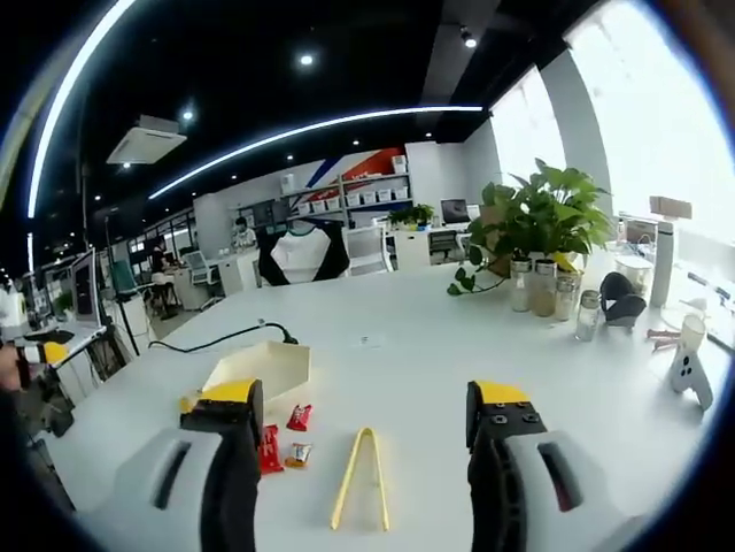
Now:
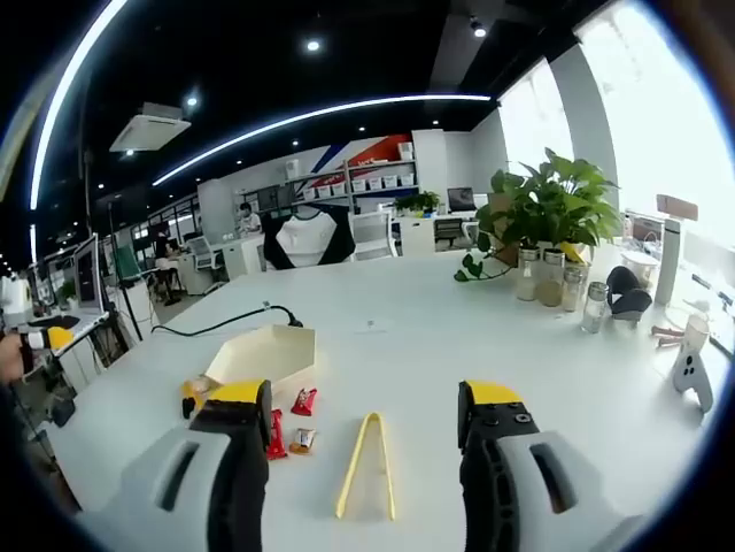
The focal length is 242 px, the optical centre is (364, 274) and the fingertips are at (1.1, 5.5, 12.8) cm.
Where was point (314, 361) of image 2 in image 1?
[308, 378]
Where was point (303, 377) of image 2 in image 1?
[298, 394]
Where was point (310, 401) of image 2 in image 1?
[305, 417]
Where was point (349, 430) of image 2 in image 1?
[343, 445]
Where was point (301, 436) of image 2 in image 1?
[296, 451]
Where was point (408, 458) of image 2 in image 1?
[401, 471]
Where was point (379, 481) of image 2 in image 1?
[373, 493]
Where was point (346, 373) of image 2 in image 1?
[340, 389]
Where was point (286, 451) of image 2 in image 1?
[282, 465]
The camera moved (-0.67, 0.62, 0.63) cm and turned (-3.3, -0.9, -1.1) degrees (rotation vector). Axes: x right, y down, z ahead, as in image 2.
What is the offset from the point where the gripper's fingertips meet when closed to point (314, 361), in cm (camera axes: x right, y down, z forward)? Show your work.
In image 1: (308, 378)
Lens distortion: small
With the camera's turn undone = (308, 378) rotated by (3.3, 0.9, 1.1) degrees = (311, 361)
Parallax in x = 311 - 314 = -3 px, too small to triangulate
Depth by eye ≈ 33.5 cm
Right of the camera ≈ -7.4 cm
Down from the camera ≈ 12.9 cm
From the fingertips = (right, down, depth) - fingertips = (-7.4, 12.9, 33.5) - (1.1, 5.5, 12.8) = (-8.5, 7.4, 20.7) cm
Between the fingers? no
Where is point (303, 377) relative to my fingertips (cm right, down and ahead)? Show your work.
In image 1: (298, 394)
Lens distortion: too large to triangulate
Depth by eye ≈ 32.6 cm
Right of the camera ≈ -8.9 cm
Down from the camera ≈ 15.3 cm
From the fingertips = (right, down, depth) - fingertips = (-8.9, 15.3, 32.6) - (1.1, 5.5, 12.8) = (-10.0, 9.8, 19.8) cm
Between the fingers? no
